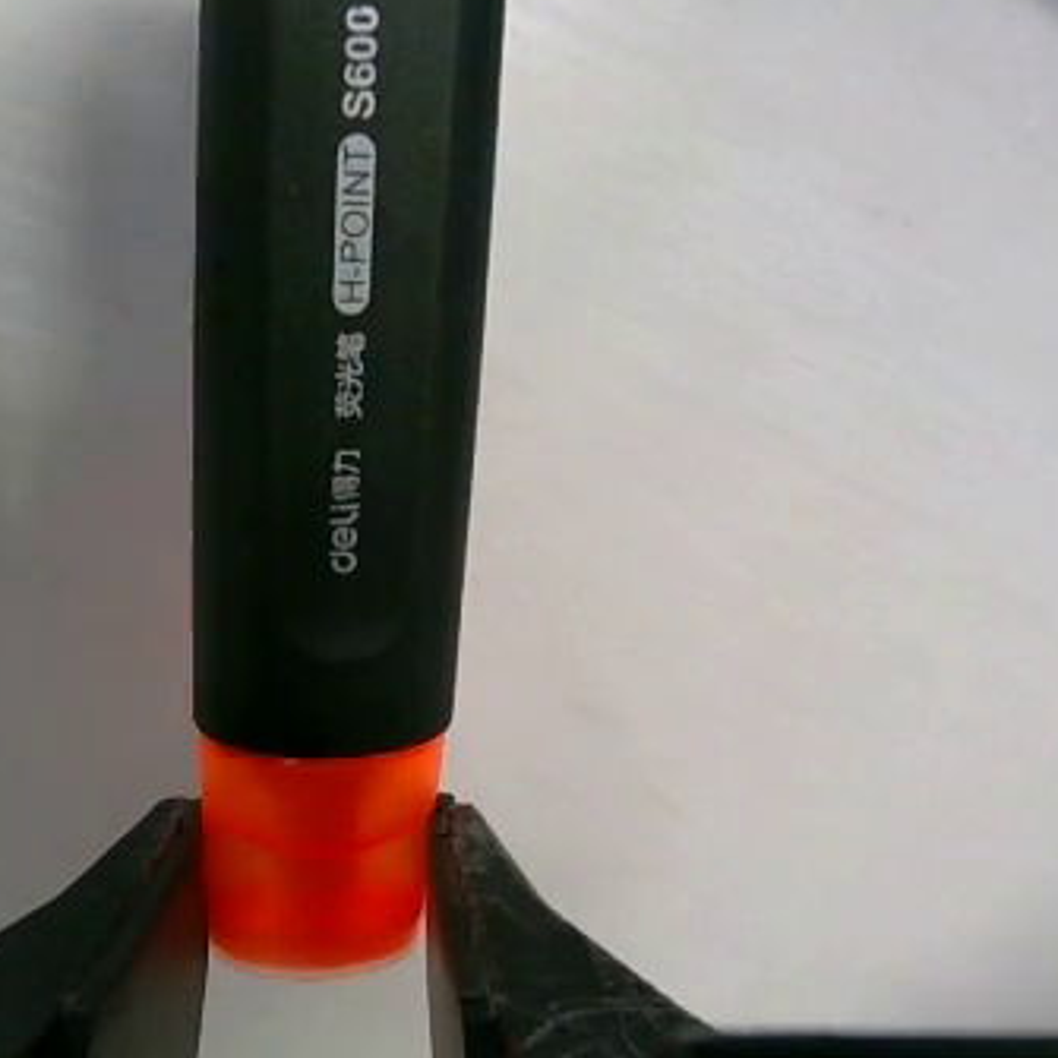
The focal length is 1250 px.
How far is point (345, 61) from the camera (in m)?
0.096
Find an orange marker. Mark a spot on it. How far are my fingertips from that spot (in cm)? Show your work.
Where the fingertips would meet: pixel (317, 834), depth ≈ 14.9 cm
Orange marker: pixel (345, 127), depth ≈ 9.8 cm
Forward = object depth - fingertip depth = 9.8 - 14.9 = -5.1 cm
Right of the fingertips ≈ 0.4 cm
Down from the fingertips ≈ -6.1 cm
Straight-line distance = √(forward² + right² + down²) = √((-5.1)² + 0.4² + (-6.1)²) = 8.0 cm
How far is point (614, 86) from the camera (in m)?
0.156
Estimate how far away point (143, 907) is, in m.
0.105
